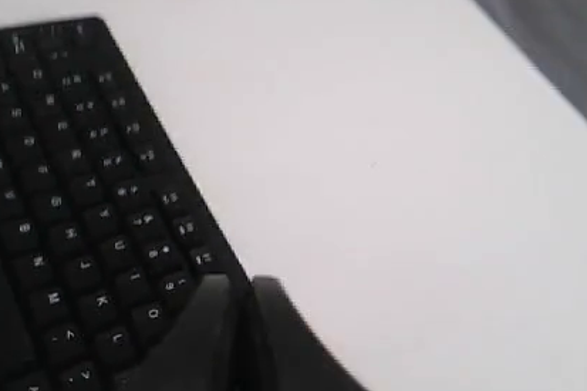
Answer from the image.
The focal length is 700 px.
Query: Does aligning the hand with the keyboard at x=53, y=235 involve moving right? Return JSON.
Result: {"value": false}
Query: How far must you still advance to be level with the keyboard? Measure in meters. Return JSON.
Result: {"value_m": 0.198}
